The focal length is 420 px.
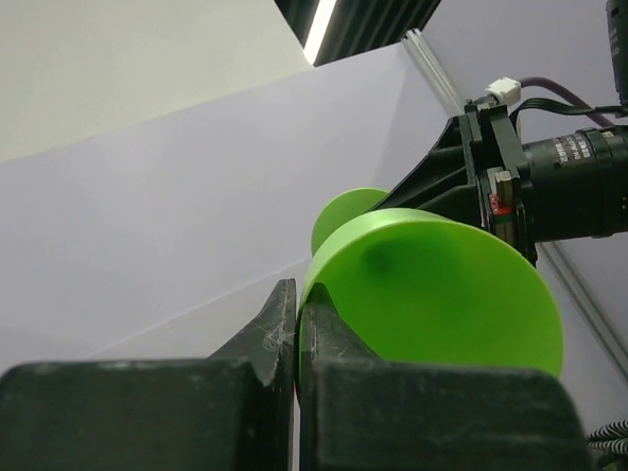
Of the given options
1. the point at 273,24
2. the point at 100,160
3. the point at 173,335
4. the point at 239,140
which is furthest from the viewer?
the point at 273,24

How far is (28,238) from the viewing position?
62.3 centimetres

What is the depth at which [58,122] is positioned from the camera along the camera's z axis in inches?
29.95

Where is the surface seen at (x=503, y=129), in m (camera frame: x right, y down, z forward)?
(0.105, -0.059, 0.232)

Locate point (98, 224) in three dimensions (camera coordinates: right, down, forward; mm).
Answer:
(-347, -18, 656)

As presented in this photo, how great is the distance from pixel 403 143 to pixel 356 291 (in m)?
0.726

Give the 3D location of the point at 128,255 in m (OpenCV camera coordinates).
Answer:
(-0.295, 0.031, 0.652)

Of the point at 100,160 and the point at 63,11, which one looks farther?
the point at 63,11

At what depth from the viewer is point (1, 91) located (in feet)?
2.480

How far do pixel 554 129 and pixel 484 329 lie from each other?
726 mm

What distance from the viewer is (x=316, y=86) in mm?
841

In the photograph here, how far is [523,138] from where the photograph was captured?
79.8 centimetres

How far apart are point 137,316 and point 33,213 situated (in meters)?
0.233

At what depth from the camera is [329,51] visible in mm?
2708

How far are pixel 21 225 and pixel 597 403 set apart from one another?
1.036 m

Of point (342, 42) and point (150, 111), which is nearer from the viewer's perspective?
point (150, 111)

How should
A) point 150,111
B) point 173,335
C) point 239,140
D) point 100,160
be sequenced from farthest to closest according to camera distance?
point 150,111
point 239,140
point 100,160
point 173,335

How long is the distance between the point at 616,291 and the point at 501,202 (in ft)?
2.398

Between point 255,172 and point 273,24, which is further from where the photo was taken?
point 273,24

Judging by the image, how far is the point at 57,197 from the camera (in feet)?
2.148

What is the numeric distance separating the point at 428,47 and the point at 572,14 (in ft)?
0.977

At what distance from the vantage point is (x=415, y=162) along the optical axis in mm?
836

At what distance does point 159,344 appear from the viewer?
617 mm
